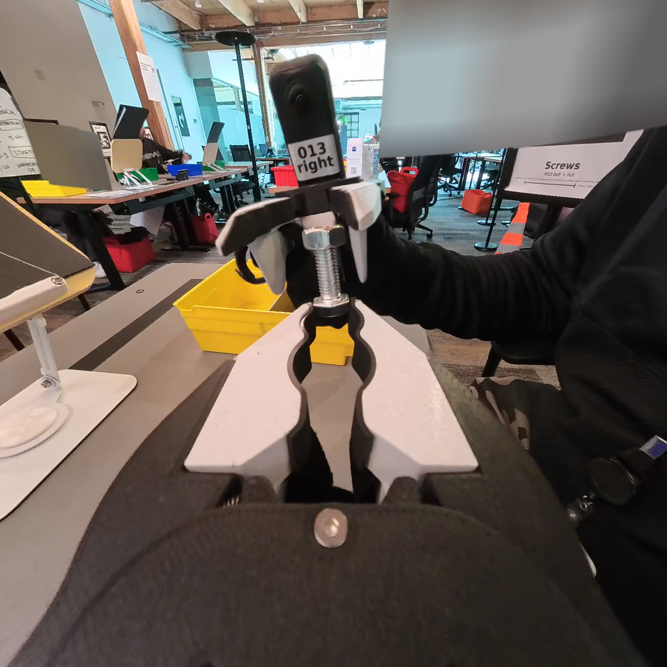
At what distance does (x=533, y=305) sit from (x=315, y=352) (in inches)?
12.12

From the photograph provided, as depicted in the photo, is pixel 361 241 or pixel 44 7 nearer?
pixel 361 241

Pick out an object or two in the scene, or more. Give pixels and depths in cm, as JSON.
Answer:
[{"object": "nut", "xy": [330, 301], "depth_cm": 12.9}, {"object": "steel bolt", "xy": [326, 268], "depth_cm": 12.3}, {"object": "grey table", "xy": [126, 342], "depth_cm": 54.1}, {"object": "white tablet stand", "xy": [54, 397], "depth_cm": 41.6}, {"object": "yellow bin", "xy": [230, 318], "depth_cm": 44.4}]

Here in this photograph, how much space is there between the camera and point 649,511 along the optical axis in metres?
0.187

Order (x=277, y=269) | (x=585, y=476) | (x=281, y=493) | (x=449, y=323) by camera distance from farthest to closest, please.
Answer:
(x=449, y=323) → (x=281, y=493) → (x=585, y=476) → (x=277, y=269)

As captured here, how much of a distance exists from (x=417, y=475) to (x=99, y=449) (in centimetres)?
44.0

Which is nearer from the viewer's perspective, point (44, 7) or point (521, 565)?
point (521, 565)

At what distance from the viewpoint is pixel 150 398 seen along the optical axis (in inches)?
16.54

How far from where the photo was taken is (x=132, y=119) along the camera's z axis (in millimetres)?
2036

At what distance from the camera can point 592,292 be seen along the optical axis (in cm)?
27.4

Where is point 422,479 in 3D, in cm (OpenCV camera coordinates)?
(2.0, 3.2, 6.2)

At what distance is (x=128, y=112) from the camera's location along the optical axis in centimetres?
195.9

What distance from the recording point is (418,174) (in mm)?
2173

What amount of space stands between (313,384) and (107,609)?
0.399m

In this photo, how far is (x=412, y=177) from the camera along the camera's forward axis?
2156mm

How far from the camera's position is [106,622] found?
0.039 m

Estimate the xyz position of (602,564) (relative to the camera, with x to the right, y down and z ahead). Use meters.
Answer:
(0.205, 0.177, 0.214)

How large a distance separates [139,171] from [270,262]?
299.3 cm
